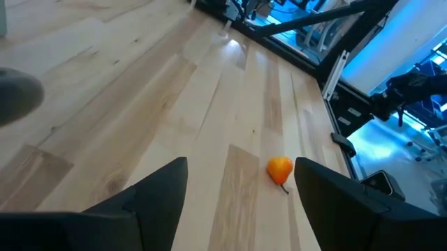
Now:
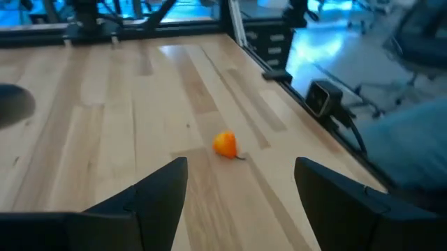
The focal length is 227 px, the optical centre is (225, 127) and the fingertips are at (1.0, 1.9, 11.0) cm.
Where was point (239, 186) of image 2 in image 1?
[272, 212]
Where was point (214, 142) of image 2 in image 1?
[271, 161]
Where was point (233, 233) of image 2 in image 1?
[251, 244]
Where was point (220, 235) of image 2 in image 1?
[239, 238]
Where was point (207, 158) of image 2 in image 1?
[257, 169]
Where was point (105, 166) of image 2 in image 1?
[175, 114]
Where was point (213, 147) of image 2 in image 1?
[267, 164]
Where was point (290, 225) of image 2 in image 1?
out of view
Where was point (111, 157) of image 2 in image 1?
[183, 110]
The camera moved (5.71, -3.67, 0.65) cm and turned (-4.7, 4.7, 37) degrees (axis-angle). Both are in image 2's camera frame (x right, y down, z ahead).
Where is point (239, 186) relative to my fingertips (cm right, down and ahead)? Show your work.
Same point in image 1: (272, 212)
Lens distortion: small
With the camera's turn undone = (272, 212) rotated by (4.7, -4.7, -37) degrees = (287, 154)
Disparity in x = 287 − 239 = 48 px
Pixels from centre = 287 − 225 = 62 px
Depth = (focal length × move right − pixels from centre × move ahead) ÷ disparity = (227 × 5.71 − 62 × 0.65) ÷ 48 = (1296.17 − 40.3) ÷ 48 = 1255.87 ÷ 48 = 26.2 cm
Right of the camera = (x − centre x) × depth ÷ focal length = (239 − 225) × 26.2 ÷ 227 = 1.6 cm
Down from the camera = (y − centre y) × depth ÷ focal length = (186 − 127) × 26.2 ÷ 227 = 6.8 cm
Offset = (right, down, depth) − fingertips = (1.6, 6.8, 26.2) − (1.0, 1.9, 11.0) = (0.6, 4.9, 15.2) cm
Is that point where the fingertips would close? no
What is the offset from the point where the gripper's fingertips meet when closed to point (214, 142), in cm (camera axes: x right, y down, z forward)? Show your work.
Same point in image 1: (271, 161)
Lens distortion: small
With the camera's turn undone = (271, 161) rotated by (4.7, -4.7, -37) degrees = (258, 115)
Disparity in x = 258 − 214 = 44 px
Pixels from centre = 258 − 225 = 33 px
Depth = (focal length × move right − pixels from centre × move ahead) ÷ disparity = (227 × 5.71 − 33 × 0.65) ÷ 44 = (1296.17 − 21.45) ÷ 44 = 1274.72 ÷ 44 = 29.0 cm
Right of the camera = (x − centre x) × depth ÷ focal length = (214 − 225) × 29.0 ÷ 227 = -1.4 cm
Down from the camera = (y − centre y) × depth ÷ focal length = (142 − 127) × 29.0 ÷ 227 = 1.9 cm
Offset = (right, down, depth) − fingertips = (-1.4, 1.9, 29.0) − (1.0, 1.9, 11.0) = (-2.4, 0.0, 18.0) cm
Is that point where the fingertips would close? no
